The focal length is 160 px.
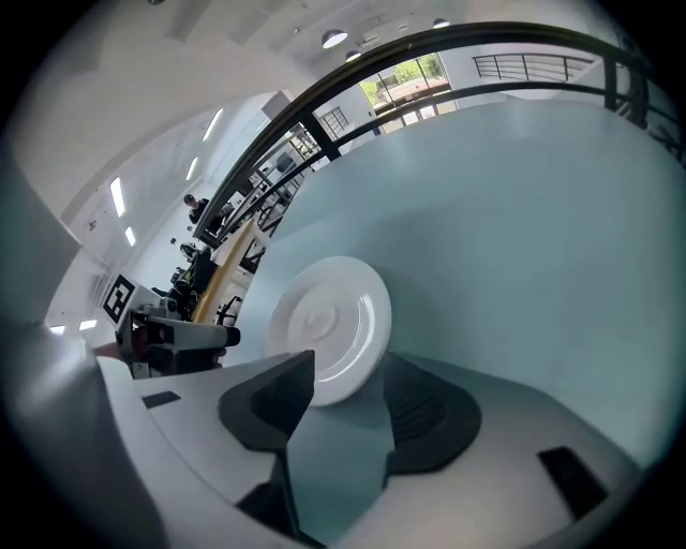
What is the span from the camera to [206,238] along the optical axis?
123.6 centimetres

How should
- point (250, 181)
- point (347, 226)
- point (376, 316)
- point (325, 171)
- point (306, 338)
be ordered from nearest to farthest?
point (376, 316) → point (306, 338) → point (347, 226) → point (325, 171) → point (250, 181)

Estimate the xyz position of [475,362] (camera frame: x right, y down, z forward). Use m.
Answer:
(0.089, 0.061, 0.085)

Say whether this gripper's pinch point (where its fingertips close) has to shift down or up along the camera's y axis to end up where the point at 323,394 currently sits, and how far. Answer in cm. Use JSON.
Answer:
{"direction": "down", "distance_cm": 5.0}

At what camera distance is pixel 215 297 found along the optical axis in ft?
2.07

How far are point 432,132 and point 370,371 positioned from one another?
46.3cm

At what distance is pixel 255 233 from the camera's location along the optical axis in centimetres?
86.2

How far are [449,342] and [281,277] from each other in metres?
0.26

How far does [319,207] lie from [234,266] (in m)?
0.66

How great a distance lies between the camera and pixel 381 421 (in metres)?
0.10

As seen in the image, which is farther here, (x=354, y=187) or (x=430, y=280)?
(x=354, y=187)

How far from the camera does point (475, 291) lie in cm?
10.8

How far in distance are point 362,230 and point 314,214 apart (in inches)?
6.19

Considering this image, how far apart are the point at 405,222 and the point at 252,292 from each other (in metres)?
0.32

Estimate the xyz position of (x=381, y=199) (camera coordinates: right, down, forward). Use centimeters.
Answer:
(5.4, -11.3, 23.3)

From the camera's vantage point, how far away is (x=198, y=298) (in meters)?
0.66

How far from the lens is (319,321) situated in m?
0.17

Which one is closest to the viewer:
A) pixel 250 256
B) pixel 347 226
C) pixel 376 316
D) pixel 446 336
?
pixel 446 336

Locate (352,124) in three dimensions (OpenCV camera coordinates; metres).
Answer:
(0.238, -5.629, 4.858)

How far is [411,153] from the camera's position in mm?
263

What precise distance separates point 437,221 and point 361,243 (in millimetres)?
95

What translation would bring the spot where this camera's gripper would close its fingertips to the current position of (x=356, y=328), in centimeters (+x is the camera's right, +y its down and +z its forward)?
(1.7, -0.2, 3.8)

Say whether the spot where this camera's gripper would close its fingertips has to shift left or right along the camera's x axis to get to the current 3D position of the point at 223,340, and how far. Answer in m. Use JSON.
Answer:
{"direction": "left", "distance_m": 0.136}

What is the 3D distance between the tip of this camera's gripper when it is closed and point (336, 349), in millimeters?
43

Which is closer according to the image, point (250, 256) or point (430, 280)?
point (430, 280)

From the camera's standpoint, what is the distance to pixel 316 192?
40.4cm
